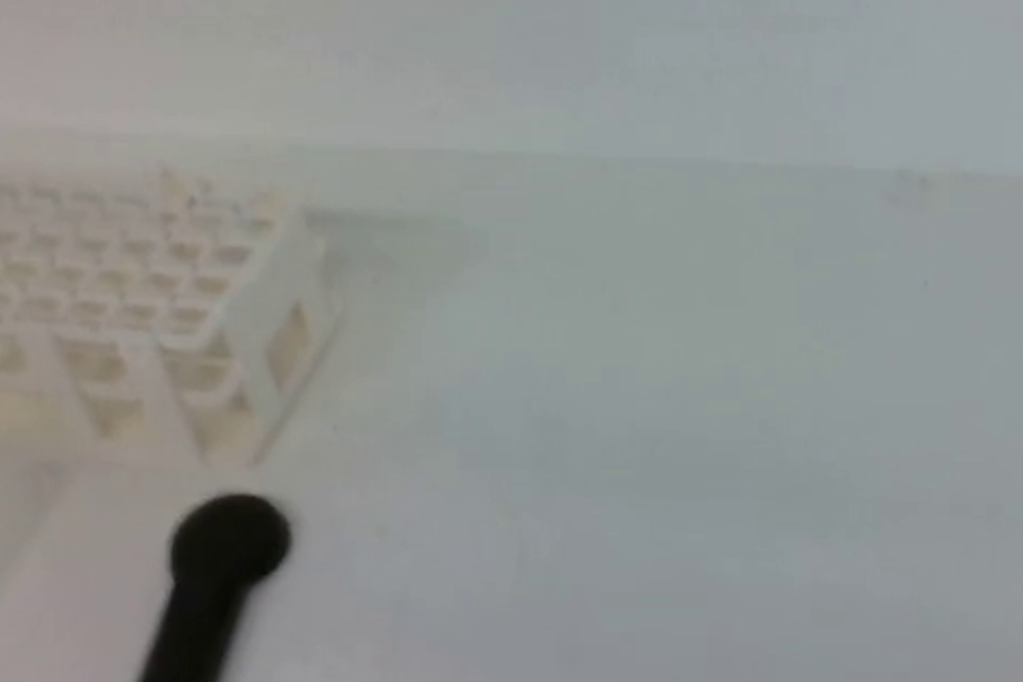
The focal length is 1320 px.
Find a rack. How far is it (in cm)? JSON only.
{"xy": [125, 307], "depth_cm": 47.8}
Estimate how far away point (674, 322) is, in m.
0.552
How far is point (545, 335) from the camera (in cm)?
54.7
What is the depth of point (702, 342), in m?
0.543
